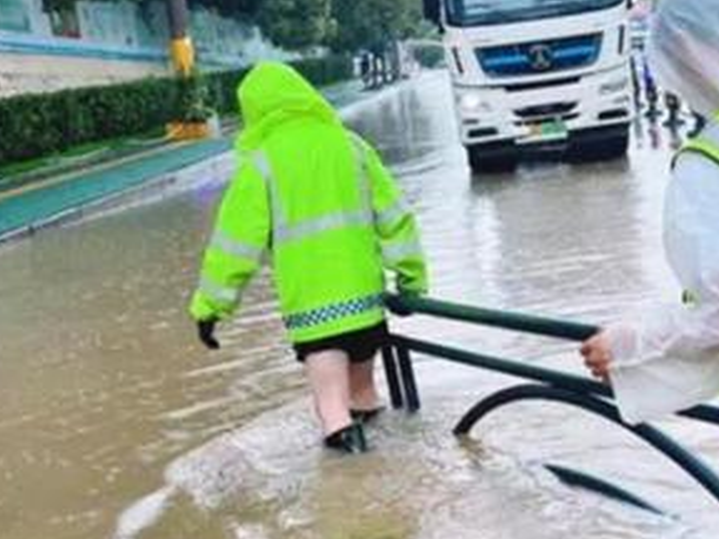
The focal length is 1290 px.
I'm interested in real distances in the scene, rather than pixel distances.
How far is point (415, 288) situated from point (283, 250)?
0.52 m

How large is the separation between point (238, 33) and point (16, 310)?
37309mm

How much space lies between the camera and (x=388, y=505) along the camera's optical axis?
4.54 metres

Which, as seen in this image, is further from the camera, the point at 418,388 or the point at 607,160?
the point at 607,160

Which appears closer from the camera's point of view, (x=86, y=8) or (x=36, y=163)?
(x=36, y=163)

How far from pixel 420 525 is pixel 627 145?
12471mm

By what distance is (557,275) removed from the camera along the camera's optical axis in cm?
837

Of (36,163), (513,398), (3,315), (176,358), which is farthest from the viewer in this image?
(36,163)

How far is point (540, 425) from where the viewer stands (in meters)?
5.27

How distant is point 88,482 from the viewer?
17.1 feet

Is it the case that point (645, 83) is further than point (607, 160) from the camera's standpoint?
Yes

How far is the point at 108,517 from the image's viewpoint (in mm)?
4808

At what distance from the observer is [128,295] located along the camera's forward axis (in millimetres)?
9362

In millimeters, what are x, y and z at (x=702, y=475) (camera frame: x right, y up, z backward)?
(934, -560, -3469)

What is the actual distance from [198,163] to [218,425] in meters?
14.6

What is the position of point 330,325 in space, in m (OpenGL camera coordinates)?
(-0.10, -0.20, -4.77)

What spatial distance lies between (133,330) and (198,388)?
169cm

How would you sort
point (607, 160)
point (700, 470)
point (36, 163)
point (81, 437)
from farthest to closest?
point (36, 163) > point (607, 160) > point (81, 437) > point (700, 470)

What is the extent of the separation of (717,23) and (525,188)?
1151cm

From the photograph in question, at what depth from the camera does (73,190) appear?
55.3 feet

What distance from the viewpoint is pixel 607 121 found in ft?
47.6

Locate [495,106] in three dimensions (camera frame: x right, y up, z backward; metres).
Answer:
(1.54, 1.85, -14.38)

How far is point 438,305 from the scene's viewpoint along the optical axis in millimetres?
4266
